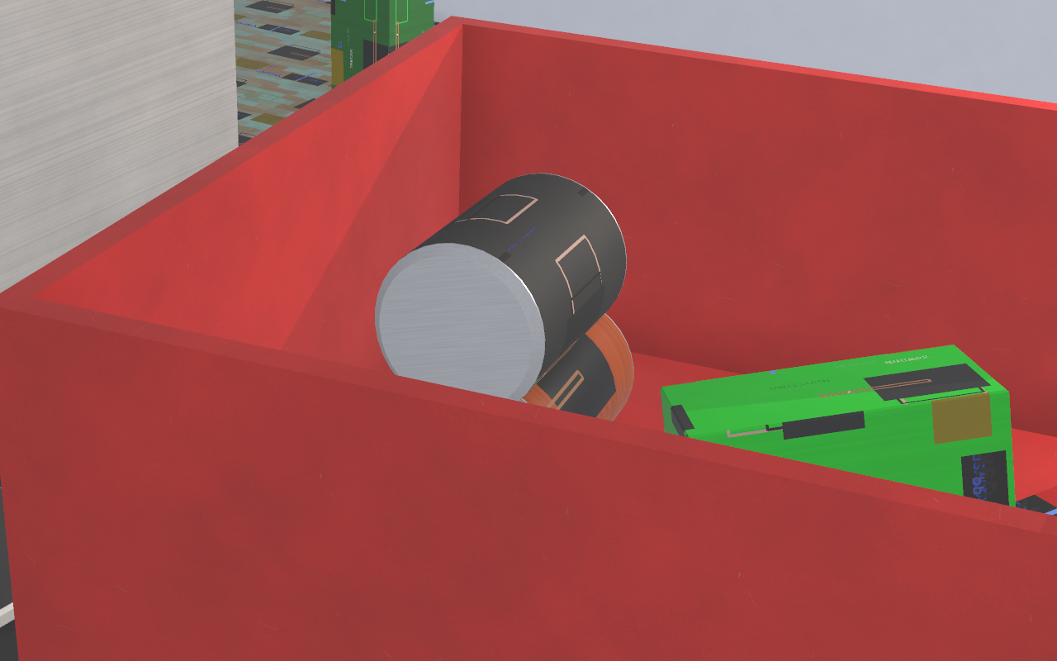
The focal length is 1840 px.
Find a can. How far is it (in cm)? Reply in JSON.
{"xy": [503, 288], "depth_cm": 71.7}
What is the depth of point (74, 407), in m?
0.627
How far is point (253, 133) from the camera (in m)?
4.064
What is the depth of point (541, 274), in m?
0.732
